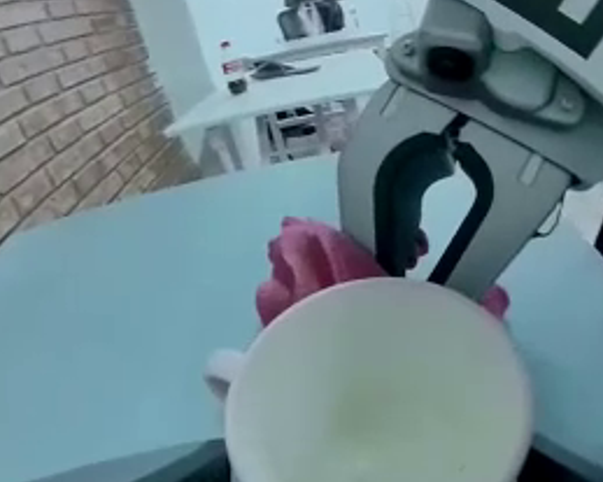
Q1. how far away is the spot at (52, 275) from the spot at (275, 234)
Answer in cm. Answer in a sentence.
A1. The direct distance between the spot at (275, 234) and the spot at (52, 275) works out to 28.8 centimeters.

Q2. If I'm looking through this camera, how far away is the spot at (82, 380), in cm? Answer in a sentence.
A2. Relative to the camera, the spot at (82, 380) sits at a depth of 24.3 centimeters.

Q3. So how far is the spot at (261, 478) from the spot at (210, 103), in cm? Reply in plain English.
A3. Straight-line distance, the spot at (261, 478) to the spot at (210, 103): 105.7 centimeters.

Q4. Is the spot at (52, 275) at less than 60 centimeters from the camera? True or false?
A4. True

